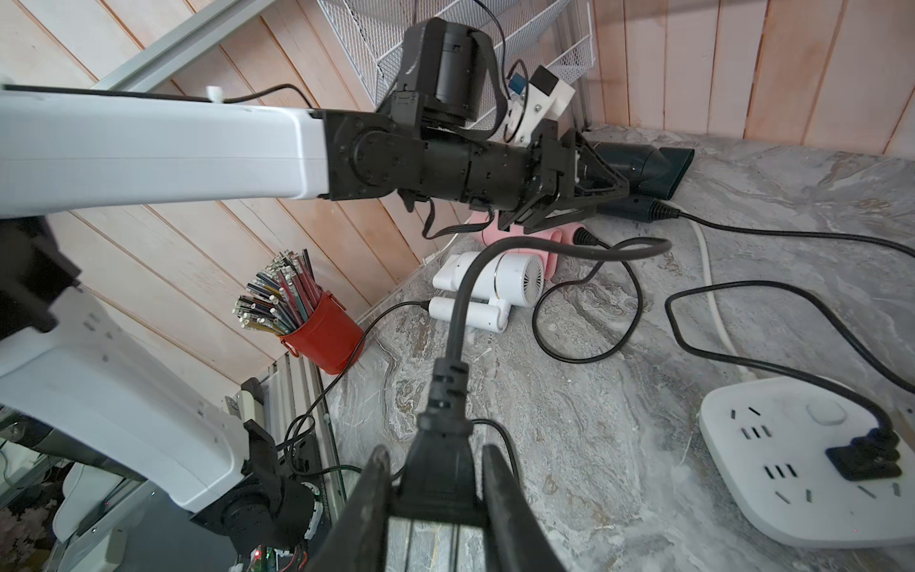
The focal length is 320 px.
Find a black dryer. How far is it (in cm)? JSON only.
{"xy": [638, 164], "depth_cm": 44.3}
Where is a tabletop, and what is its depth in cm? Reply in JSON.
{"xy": [619, 444], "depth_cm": 29.6}
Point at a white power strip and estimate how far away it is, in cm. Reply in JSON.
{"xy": [817, 496], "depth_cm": 20.6}
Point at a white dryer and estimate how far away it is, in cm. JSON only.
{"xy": [514, 280], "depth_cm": 40.6}
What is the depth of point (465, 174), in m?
0.264
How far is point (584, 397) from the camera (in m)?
0.337
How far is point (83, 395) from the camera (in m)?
0.202
